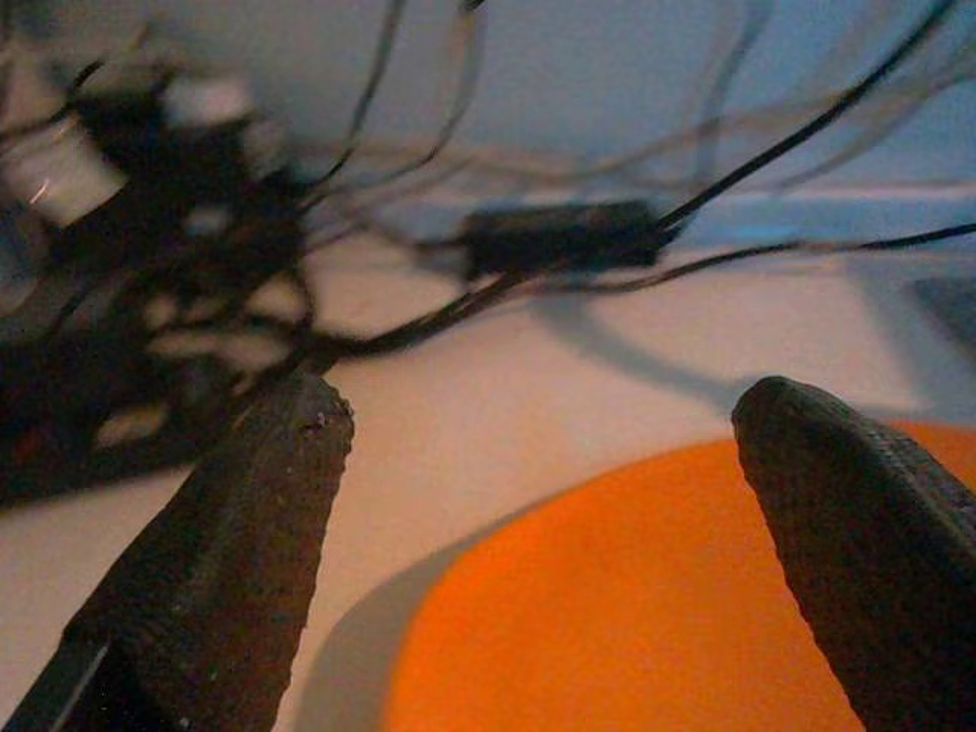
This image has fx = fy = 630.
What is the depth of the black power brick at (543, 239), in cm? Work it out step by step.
Physical size: about 14.2 cm
Endpoints: (456, 245), (674, 232)
Size in the image = sqrt((674 - 456)^2 + (245 - 232)^2) = 218 px
Distance = focal length * physical size / size in the image = 630 * 14.2 / 218 = 41.0 cm
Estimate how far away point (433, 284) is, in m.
0.41
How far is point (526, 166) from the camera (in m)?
0.42
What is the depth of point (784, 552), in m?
0.09
